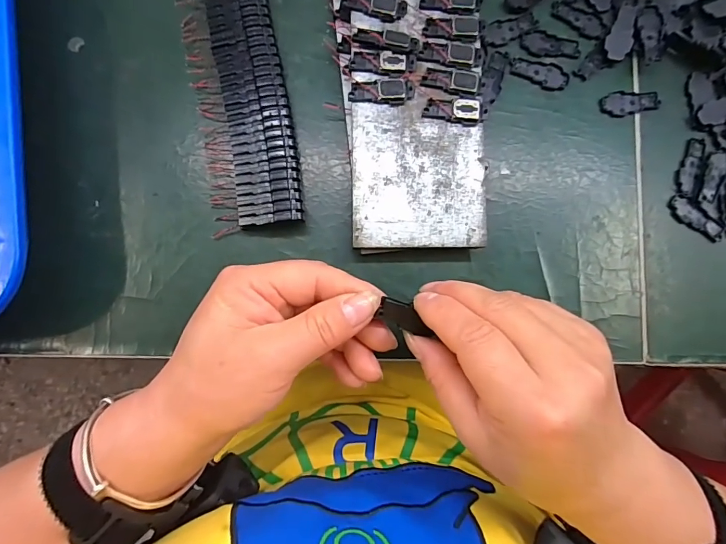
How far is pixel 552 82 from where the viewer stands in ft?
0.90

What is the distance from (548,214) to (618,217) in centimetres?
4.6

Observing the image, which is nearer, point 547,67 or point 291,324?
point 291,324

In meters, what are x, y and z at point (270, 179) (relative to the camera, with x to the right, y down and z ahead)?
(-0.054, -0.054, 0.247)

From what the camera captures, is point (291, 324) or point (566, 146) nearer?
point (291, 324)

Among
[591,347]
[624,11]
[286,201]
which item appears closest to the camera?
[591,347]

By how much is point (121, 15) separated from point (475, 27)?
22.4cm

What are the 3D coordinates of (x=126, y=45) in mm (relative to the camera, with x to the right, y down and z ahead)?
(-150, -144, 268)

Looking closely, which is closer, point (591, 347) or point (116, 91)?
point (591, 347)

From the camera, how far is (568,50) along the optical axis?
27.4 cm

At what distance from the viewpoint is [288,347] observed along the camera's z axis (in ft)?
0.60

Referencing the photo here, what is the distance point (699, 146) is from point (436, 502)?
0.28m

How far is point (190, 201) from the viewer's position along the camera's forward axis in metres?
0.26

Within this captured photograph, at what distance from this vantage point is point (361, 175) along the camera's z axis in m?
0.25

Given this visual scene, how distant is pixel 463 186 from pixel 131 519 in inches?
9.77

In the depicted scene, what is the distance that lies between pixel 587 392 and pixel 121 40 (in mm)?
326

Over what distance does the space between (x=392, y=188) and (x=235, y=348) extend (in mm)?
130

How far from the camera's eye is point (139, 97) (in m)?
0.26

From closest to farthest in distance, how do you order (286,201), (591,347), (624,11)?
(591,347), (286,201), (624,11)

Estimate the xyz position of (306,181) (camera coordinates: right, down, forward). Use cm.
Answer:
(-3.5, -5.7, 26.3)

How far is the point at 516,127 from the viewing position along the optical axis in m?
0.27

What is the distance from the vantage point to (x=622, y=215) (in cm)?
26.5

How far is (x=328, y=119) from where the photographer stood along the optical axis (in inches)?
10.57
